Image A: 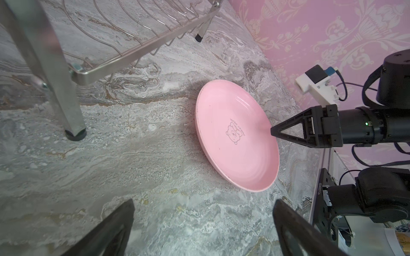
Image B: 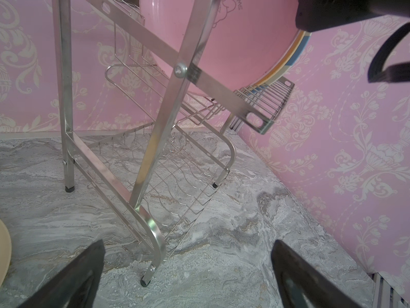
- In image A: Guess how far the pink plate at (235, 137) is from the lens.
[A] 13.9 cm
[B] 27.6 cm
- [B] 27.6 cm
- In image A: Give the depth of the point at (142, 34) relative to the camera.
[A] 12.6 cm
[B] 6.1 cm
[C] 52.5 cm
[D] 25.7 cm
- [D] 25.7 cm
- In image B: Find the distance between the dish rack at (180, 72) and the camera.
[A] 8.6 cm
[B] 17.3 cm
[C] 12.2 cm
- [C] 12.2 cm
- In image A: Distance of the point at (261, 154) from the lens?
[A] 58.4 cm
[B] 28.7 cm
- [B] 28.7 cm
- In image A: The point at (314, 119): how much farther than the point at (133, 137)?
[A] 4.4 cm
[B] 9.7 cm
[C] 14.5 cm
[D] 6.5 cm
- [D] 6.5 cm
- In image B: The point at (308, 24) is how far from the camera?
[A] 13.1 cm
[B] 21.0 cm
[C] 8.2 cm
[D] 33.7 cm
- [A] 13.1 cm
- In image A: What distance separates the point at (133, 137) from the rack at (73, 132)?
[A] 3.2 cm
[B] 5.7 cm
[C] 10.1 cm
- [B] 5.7 cm
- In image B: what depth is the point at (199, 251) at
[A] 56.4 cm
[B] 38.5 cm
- [B] 38.5 cm
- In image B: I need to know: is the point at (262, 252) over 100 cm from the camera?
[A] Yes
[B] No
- [B] No
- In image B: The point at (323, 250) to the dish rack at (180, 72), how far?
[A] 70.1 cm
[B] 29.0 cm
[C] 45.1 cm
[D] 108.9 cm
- [A] 70.1 cm
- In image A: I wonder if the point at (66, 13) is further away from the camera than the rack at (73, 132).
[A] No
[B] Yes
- [B] Yes
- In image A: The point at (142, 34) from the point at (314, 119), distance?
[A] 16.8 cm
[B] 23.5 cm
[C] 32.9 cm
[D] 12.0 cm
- [C] 32.9 cm
